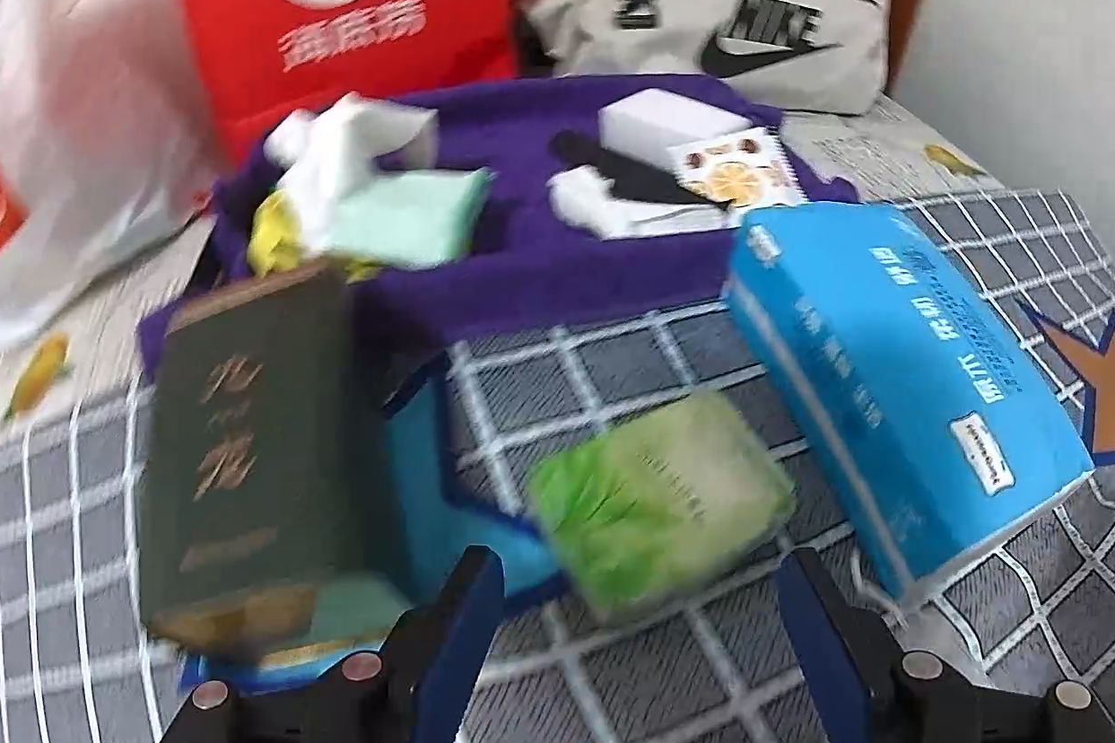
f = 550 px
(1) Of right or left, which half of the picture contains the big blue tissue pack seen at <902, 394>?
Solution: right
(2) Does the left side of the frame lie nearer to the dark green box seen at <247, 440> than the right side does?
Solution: yes
